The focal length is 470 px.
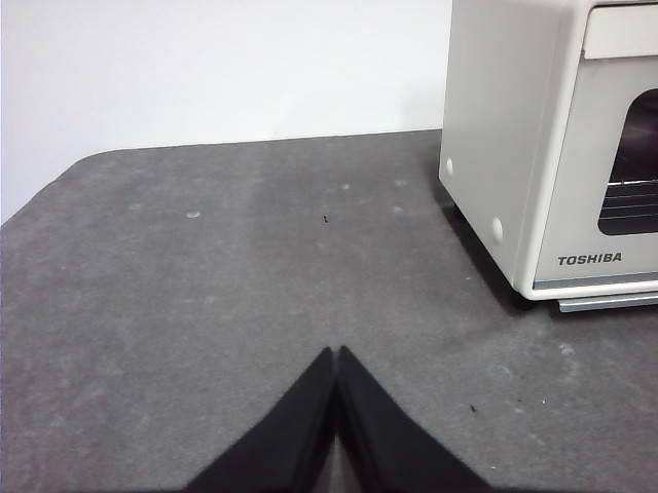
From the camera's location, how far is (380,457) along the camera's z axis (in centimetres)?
7.1

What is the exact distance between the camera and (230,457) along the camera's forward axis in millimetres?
76

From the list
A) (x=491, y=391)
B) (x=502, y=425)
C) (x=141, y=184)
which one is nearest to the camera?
(x=502, y=425)

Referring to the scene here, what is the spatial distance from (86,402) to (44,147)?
555mm

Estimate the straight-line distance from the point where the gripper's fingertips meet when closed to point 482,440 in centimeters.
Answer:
16.6

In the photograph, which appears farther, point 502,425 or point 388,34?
point 388,34

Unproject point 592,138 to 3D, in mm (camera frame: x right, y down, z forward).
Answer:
(142, -61, 260)

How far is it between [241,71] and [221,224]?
11.40 inches

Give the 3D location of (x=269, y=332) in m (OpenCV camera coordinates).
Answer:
(-0.048, 0.061, 0.333)

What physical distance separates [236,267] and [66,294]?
0.453ft

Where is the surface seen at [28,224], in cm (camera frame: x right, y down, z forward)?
(-33.2, -2.5, 50.4)

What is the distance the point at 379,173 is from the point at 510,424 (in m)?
0.39

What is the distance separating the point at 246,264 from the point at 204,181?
0.22 meters

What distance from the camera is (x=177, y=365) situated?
30.9cm

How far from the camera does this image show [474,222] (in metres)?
0.39

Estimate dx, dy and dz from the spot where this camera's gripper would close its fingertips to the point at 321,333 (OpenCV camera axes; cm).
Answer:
(-1.2, 3.1, 20.6)

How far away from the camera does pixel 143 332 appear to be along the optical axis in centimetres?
34.0

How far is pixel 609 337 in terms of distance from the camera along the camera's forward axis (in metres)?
0.31

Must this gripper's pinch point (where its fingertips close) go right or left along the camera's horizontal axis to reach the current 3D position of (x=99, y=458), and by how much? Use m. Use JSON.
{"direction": "left", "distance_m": 0.128}

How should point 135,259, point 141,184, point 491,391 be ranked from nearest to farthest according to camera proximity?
point 491,391 → point 135,259 → point 141,184

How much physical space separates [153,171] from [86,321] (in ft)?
1.07

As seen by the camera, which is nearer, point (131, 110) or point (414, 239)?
point (414, 239)

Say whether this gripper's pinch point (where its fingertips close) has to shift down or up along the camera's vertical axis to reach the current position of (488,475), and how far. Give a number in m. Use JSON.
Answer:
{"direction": "down", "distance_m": 0.084}

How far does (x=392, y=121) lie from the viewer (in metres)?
0.72

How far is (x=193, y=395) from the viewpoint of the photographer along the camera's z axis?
0.936 feet

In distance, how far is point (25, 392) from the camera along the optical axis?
0.29m

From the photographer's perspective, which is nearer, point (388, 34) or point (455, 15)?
point (455, 15)
